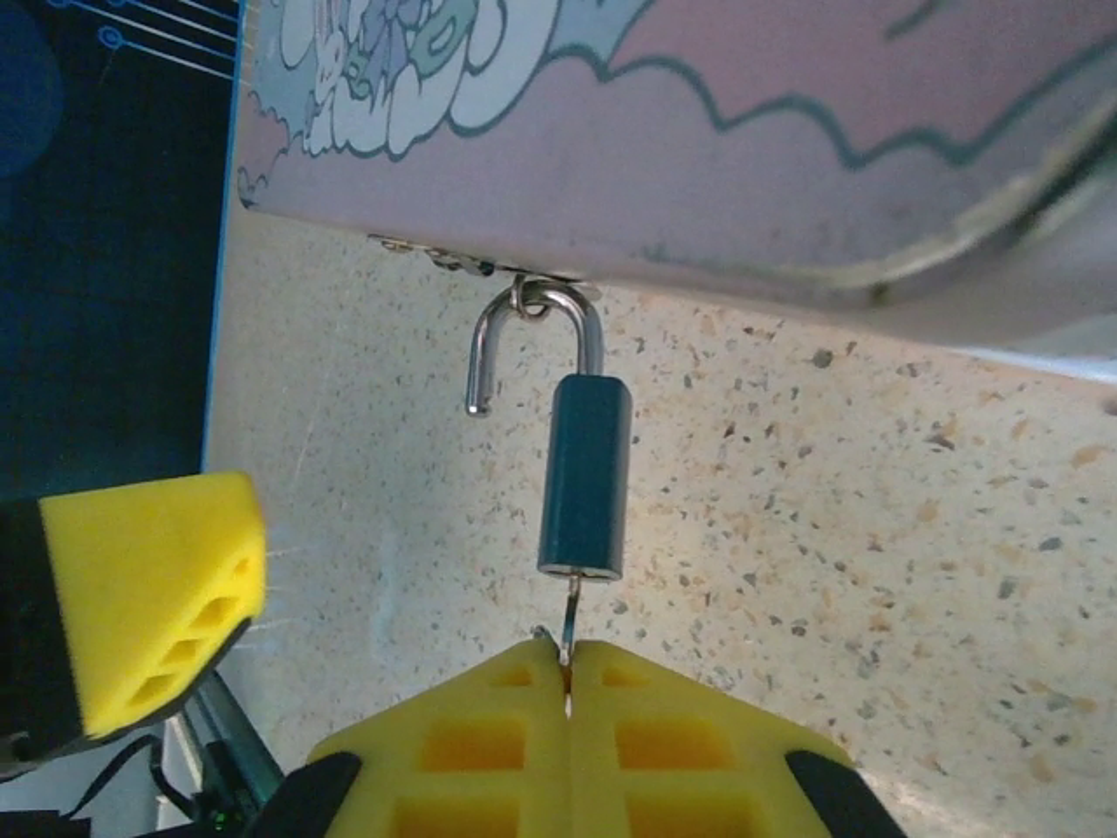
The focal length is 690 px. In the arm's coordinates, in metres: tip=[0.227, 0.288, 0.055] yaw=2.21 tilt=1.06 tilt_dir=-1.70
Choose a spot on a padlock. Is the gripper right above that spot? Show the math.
Padlock: at (590, 414)
Where the gripper would land: (778, 649)
Error right in the picture ~ 0.013 m (as if seen from straight overhead; perspective puts the point's pixel left of the landing spot)
Error up in the picture ~ 0.034 m
Picture right, in the arm's axes = (cos(yaw), sin(yaw)) = (cos(2.21), sin(2.21)) = (-0.597, 0.803)
Picture up, in the arm's axes = (-sin(yaw), cos(yaw)) = (-0.803, -0.597)
Move = error right * picture right + error up * picture up = 0.013 * (-0.597, 0.803) + 0.034 * (-0.803, -0.597) = (-0.035, -0.010) m
New position = tip + move = (0.227, 0.288) + (-0.035, -0.010) = (0.192, 0.278) m
Distance to move = sqrt((-0.035)**2 + (-0.010)**2) = 0.036 m
Lined up (within 0.02 m)? 0.036 >= 0.02, so no
